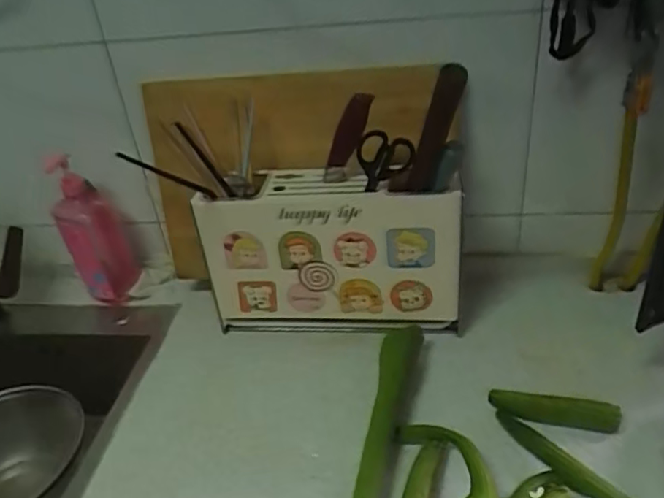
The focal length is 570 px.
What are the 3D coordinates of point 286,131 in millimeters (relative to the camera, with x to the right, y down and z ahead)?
(-62, -160, 777)

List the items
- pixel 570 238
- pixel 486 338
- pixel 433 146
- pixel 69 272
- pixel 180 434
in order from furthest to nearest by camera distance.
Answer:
pixel 69 272, pixel 570 238, pixel 486 338, pixel 180 434, pixel 433 146

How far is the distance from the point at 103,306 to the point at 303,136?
46.4 centimetres

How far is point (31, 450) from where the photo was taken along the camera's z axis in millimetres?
898

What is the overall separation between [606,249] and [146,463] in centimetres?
71.9

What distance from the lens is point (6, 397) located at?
91.6cm

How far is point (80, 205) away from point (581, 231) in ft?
2.587

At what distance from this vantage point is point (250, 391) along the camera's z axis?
79.1 centimetres

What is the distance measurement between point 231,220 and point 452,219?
0.935 ft

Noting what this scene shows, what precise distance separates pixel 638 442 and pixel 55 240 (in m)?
0.957

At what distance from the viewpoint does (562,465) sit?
610mm

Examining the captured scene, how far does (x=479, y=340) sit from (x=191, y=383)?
413mm

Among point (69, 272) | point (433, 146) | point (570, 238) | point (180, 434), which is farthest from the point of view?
point (69, 272)

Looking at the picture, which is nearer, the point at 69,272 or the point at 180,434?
the point at 180,434

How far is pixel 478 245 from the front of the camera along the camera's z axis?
94.4cm

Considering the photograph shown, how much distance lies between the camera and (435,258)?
748mm

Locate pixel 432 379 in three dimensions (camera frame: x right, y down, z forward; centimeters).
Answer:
(13.3, 17.3, 75.3)

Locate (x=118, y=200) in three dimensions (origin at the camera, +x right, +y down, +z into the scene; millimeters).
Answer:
(-358, -82, 956)

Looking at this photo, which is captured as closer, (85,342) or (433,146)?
(433,146)

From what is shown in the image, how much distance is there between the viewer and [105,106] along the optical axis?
2.741ft

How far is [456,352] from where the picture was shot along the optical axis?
0.794 m

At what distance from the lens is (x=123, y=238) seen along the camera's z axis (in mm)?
961

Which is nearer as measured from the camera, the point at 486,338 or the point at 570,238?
the point at 486,338
